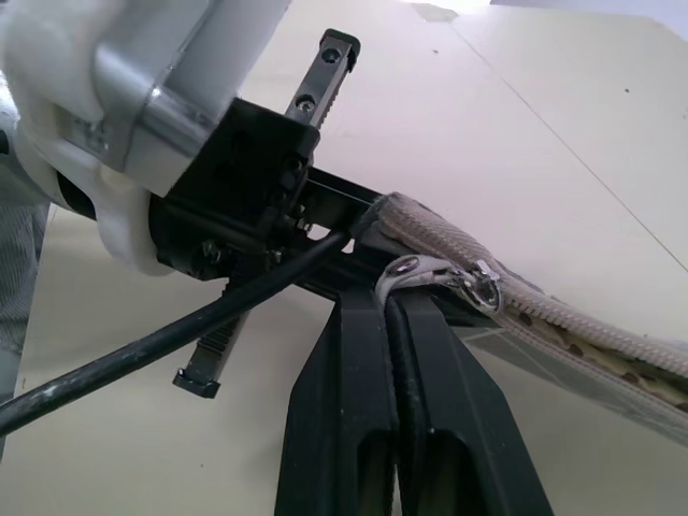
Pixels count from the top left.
Now find how far the metal zipper slider at (472, 282) is from point (359, 370).
Answer:
39 mm
Now find how far point (32, 317) is from point (429, 264).
Answer:
186 mm
Now find how far point (416, 330) is from point (169, 73).
Answer:
56 mm
